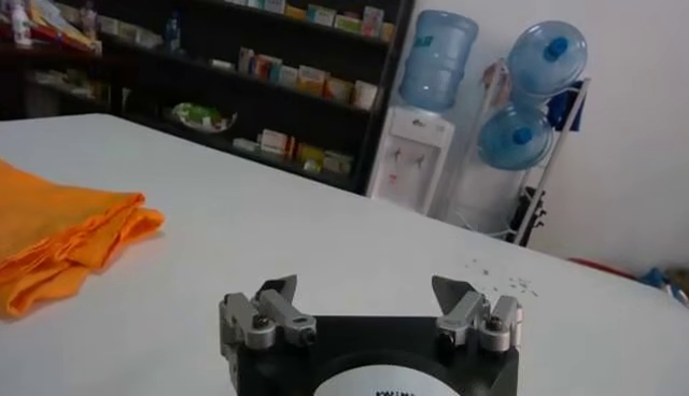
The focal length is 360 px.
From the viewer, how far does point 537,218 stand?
1.876 meters

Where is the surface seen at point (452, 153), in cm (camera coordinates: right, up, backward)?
(53.9, 25.1, -184.2)

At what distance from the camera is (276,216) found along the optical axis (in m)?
0.544

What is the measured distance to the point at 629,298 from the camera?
1.860ft

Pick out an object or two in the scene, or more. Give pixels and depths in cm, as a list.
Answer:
- T-shirt [59,236]: 34.1 cm

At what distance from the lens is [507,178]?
6.022 feet

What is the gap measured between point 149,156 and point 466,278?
1.896 ft

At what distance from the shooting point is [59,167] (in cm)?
52.4

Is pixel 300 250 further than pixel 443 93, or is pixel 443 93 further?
pixel 443 93

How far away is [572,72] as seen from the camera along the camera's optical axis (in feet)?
4.243

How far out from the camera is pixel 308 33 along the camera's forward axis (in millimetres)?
1834

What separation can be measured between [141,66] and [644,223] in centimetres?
288.7

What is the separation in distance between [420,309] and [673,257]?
2081 millimetres

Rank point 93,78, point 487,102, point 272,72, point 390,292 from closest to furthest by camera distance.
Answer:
point 390,292 → point 487,102 → point 272,72 → point 93,78

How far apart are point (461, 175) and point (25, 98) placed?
268.6 cm

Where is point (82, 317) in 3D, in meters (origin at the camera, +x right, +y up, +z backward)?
(-0.222, -0.097, -0.295)

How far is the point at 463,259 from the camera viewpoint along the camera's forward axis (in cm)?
55.8

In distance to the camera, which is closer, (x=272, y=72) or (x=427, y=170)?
(x=427, y=170)
